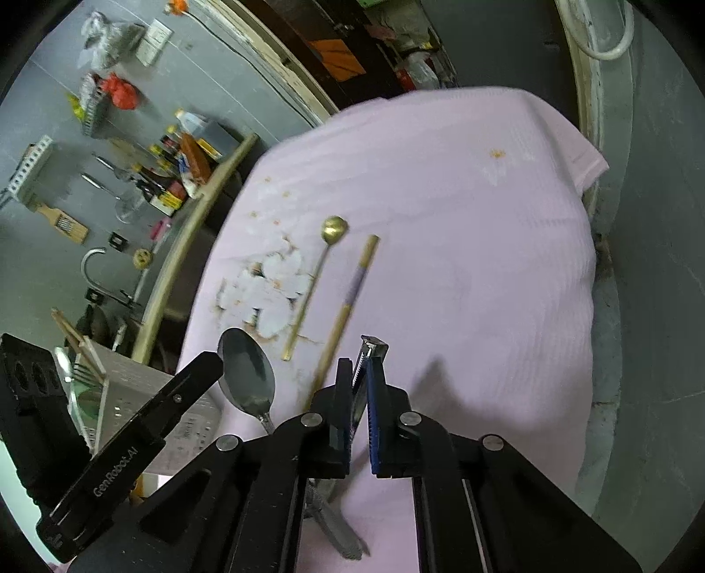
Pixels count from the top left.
Camera distance of the surface at 388,187? (in millimetres) Leave out the unit. 249
What is the depth value of the metal peeler @ 368,353? (in millimetres) Leave out the unit. 118
Let me know the depth of the steel spoon @ 247,375. (in millimetres) Leave out the unit. 155
how far past the surface at 510,286 is the surface at 467,239, depth-wise
(in millimetres) Leave out the unit. 32
Figure out whether the surface at 369,97 or the surface at 136,262 is nearer the camera. surface at 136,262
How far are the steel spoon @ 247,375 and the metal peeler @ 368,353 from each other? (in millimetres) Leave out the unit. 85
How far would I have to move to get from the surface at 161,424 to the surface at 369,97 in a straight line? (in millimetres) Leave out the unit. 1605
